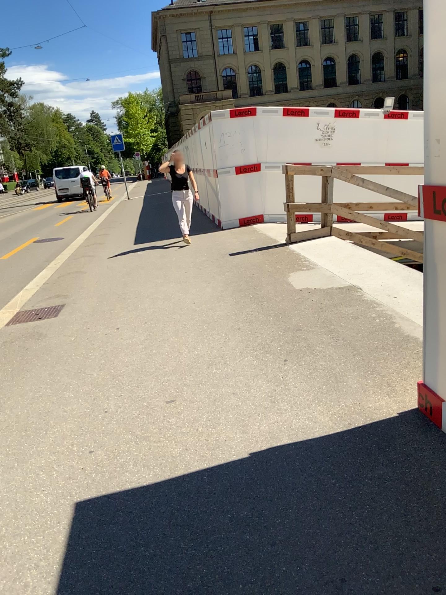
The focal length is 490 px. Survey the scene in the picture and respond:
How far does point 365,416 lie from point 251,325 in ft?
5.19

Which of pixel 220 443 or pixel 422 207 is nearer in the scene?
pixel 422 207

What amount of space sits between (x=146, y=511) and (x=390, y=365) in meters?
1.72

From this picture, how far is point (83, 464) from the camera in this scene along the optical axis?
242cm

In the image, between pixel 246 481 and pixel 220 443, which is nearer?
pixel 246 481

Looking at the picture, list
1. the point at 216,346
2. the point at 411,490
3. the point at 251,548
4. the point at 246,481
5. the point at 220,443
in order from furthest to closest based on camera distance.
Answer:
the point at 216,346
the point at 220,443
the point at 246,481
the point at 411,490
the point at 251,548

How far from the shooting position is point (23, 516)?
2.12 meters

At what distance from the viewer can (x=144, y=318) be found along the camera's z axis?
445 centimetres

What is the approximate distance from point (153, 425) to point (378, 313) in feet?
6.72

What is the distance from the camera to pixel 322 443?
233 cm

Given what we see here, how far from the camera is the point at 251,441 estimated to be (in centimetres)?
243

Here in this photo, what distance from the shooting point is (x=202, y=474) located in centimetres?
223

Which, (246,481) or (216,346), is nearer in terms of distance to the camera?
(246,481)

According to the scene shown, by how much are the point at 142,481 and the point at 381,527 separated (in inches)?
41.1

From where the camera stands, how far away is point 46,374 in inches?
140

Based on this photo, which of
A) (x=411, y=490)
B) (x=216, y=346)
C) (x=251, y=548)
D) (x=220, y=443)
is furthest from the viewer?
(x=216, y=346)

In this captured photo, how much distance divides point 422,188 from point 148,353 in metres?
2.27

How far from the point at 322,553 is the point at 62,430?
1641mm

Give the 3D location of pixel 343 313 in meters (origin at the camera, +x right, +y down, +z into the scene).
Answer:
(0.96, 0.14, 3.94)

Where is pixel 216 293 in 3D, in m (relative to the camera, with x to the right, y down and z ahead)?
(-0.08, -0.03, 4.94)

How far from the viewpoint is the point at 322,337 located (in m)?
3.55

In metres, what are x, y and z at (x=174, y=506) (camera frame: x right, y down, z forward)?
(-0.21, 0.87, 2.05)

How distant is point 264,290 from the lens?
481cm
